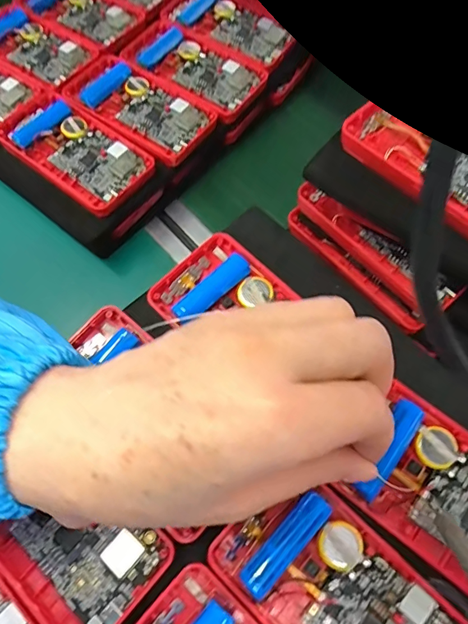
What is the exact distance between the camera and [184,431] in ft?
0.43

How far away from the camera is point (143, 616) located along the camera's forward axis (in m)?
0.19

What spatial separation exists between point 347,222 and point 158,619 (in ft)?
0.79

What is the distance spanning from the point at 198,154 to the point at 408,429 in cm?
26.9

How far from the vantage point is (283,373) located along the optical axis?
134 mm

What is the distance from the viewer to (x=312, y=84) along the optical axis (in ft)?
1.39

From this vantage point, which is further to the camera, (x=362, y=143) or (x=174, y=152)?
(x=174, y=152)

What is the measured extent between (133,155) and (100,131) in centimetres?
3.5

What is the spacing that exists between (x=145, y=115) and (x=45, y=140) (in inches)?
3.17

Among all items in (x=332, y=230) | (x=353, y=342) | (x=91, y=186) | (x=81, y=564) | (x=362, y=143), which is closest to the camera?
(x=353, y=342)

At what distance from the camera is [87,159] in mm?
344

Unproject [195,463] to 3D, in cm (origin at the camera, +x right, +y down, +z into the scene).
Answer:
(-1.1, 4.4, 13.1)

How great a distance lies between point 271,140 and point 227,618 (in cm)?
38.4

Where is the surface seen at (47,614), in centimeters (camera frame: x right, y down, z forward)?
(-8.5, 13.7, 20.3)

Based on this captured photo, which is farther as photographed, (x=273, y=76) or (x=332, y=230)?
(x=273, y=76)

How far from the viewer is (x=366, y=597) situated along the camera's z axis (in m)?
0.20

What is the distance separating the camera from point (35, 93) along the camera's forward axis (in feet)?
1.20

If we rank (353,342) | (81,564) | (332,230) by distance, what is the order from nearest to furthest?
(353,342) → (81,564) → (332,230)

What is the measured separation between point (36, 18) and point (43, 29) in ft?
0.04

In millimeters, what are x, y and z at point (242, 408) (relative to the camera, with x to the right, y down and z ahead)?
(2, 28, 128)

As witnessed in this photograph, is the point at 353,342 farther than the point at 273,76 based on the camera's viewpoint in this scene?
No

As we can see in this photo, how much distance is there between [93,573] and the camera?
20.7 centimetres

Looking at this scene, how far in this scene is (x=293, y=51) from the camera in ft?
1.29
